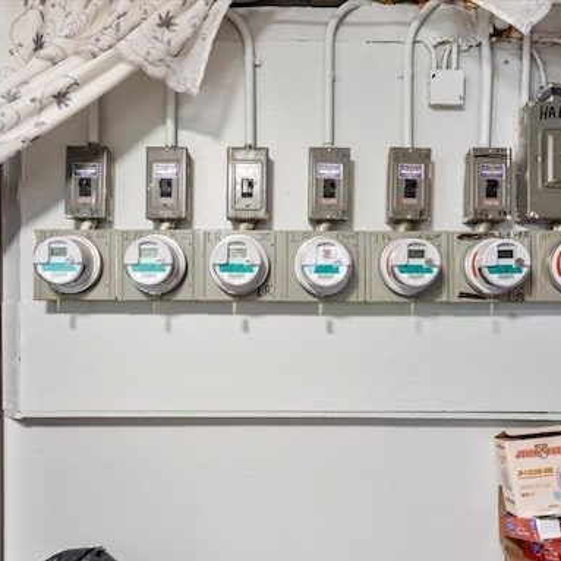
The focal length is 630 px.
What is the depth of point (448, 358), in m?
1.666
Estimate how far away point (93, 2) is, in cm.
153.6
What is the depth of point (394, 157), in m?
1.628
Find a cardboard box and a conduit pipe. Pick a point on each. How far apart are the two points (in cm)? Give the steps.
Cardboard box: at (542, 470), depth ≈ 158.8 cm
Conduit pipe: at (485, 79), depth ≈ 166.5 cm
Difference in the image plane ≈ 101.7 cm
Depth difference = 166.5 - 158.8 = 7.7 cm
Total distance = sqrt(difference in the image plane^2 + depth difference^2) = sqrt(101.7^2 + 7.7^2) = 102.0 cm
